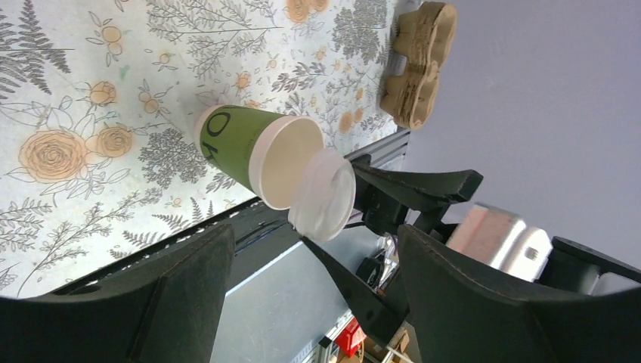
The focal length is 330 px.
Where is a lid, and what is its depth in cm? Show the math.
Position in the image: (326, 190)
Edges: (308, 237), (342, 156)
Size in pixels = sqrt((342 - 308)**2 + (237 - 156)**2) = 88 px
Actual size ~ 7.2 cm
Distance from the camera = focal length * actual size / size in pixels = 330 * 7.2 / 88 = 27.0 cm
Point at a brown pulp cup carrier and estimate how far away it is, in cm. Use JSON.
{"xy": [428, 24], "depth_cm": 53.1}
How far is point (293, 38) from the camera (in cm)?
39.0
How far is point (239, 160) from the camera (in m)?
0.277
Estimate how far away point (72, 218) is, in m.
0.261
